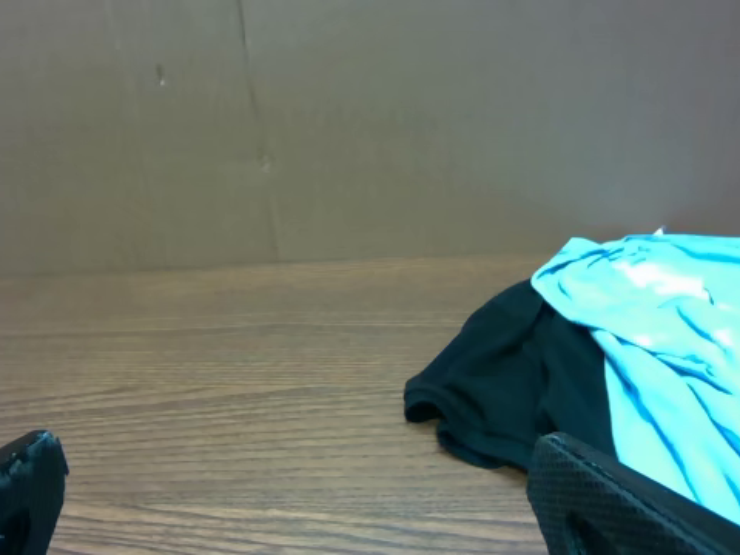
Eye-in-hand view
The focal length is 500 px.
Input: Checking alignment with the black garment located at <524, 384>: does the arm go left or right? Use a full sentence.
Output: With the gripper as reference, the black garment located at <524, 384> sits to the right.
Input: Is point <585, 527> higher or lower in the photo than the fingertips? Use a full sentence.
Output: In the photo, point <585, 527> appears lower than the fingertips.
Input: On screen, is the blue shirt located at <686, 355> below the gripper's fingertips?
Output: No.
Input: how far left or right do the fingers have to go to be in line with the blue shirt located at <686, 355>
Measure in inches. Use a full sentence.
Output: Compared with the fingertips, the blue shirt located at <686, 355> sits off to the side by 10.5 inches to the right.
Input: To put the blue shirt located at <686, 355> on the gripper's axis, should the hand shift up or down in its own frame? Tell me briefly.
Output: The gripper should go down.
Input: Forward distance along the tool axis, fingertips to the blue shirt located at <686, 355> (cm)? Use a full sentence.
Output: The forward distance from the fingertips along the gripper's pointing direction to the blue shirt located at <686, 355> is 21.8 centimeters.
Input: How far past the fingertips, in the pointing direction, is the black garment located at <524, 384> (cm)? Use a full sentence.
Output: Along the tool axis, the black garment located at <524, 384> sits beyond the tool tip by 22.3 centimeters.
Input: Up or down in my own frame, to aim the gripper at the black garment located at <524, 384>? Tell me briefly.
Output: Go down.
